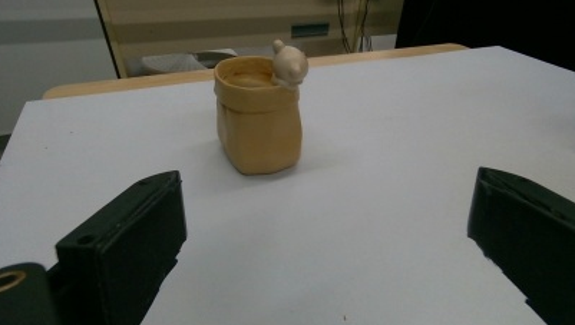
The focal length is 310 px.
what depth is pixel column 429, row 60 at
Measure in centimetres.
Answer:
Approximately 53.6 centimeters
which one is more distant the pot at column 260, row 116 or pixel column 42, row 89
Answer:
Pixel column 42, row 89
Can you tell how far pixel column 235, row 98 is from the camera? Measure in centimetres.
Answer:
Approximately 23.3 centimeters
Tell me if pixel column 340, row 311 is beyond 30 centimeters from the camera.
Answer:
No
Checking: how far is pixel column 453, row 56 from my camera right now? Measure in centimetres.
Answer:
Approximately 56.1 centimeters
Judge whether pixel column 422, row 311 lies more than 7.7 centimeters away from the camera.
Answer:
Yes
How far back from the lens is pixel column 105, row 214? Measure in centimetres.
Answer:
Approximately 6.9 centimeters
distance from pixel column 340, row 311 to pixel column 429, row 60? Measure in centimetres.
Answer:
Approximately 49.5 centimeters
